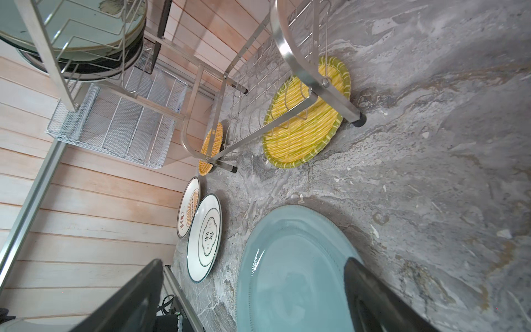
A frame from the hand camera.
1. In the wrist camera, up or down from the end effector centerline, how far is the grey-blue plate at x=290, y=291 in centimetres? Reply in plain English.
For the arm to point straight at the grey-blue plate at x=290, y=291, its up/down shift in the gripper's own frame is 15.8 centimeters down.
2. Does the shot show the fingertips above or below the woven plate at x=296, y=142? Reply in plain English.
In the shot, the fingertips are below the woven plate at x=296, y=142.
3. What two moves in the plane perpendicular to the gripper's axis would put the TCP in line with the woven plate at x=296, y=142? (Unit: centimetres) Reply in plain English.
In the gripper's own frame, pointing the fingers straight at the woven plate at x=296, y=142 calls for a shift of 7.5 centimeters right and 2.1 centimeters down.
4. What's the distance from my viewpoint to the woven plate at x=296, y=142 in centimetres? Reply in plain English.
From where the picture was taken, the woven plate at x=296, y=142 is about 30.5 centimeters away.
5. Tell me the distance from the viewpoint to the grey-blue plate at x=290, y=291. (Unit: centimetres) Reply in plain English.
The grey-blue plate at x=290, y=291 appears at a camera distance of 23.9 centimeters.
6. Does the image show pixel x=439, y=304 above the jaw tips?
No.
